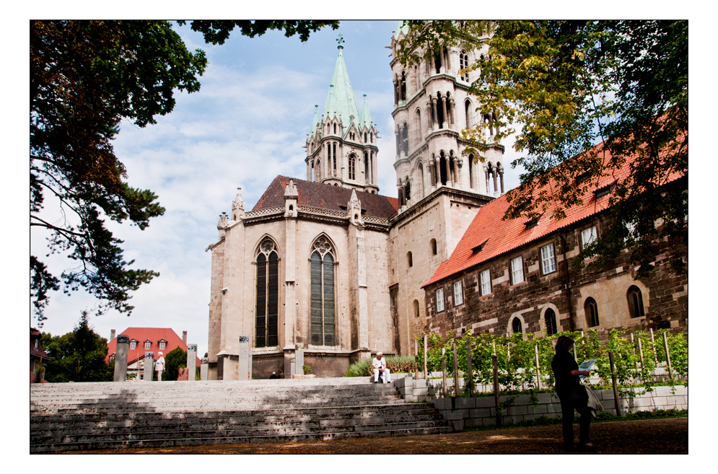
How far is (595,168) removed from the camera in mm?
10164

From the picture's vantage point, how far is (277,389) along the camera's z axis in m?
15.3

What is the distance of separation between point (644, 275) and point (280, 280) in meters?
23.6

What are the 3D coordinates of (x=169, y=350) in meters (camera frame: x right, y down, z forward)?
(-14.77, 8.85, 41.66)

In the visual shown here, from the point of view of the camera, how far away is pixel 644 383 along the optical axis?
44.0ft

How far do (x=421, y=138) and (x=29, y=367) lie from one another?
29.6m

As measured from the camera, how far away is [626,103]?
30.9 ft

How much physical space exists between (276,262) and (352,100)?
29.5 meters

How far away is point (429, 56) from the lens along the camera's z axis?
9453mm

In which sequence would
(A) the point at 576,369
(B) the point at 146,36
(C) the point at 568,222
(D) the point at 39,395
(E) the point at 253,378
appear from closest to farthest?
(A) the point at 576,369 < (B) the point at 146,36 < (D) the point at 39,395 < (C) the point at 568,222 < (E) the point at 253,378

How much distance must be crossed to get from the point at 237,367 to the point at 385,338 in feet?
30.1

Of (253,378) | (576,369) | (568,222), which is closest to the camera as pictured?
(576,369)

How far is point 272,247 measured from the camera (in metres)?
32.8

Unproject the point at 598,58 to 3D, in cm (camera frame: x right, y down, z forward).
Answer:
(424, -316, 945)

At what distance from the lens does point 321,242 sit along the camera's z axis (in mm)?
33875

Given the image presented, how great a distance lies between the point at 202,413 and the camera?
11.4m

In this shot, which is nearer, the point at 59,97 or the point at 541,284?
the point at 59,97

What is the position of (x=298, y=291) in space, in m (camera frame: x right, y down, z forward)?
(-3.63, 3.24, 31.89)

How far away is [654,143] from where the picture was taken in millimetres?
8930

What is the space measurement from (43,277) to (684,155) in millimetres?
10686

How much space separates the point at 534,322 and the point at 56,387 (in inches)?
621

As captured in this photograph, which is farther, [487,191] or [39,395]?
[487,191]

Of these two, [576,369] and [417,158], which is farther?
[417,158]
